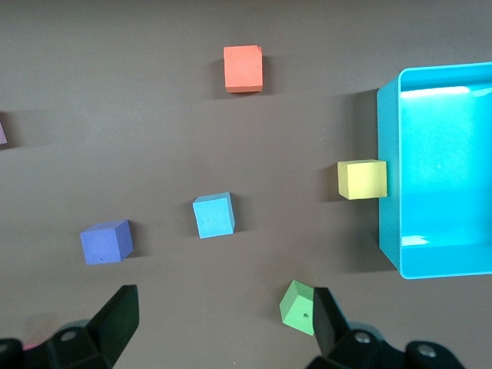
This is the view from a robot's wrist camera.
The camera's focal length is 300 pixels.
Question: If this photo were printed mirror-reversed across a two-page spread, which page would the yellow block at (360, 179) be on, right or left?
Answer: Left

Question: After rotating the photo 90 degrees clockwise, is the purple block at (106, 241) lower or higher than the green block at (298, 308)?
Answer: Higher

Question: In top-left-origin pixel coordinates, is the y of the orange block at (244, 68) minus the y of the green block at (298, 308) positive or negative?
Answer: Negative

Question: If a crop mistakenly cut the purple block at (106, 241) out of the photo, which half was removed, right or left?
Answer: Left

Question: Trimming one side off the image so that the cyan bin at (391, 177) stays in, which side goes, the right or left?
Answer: Left

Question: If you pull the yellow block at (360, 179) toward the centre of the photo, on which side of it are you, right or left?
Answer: Left

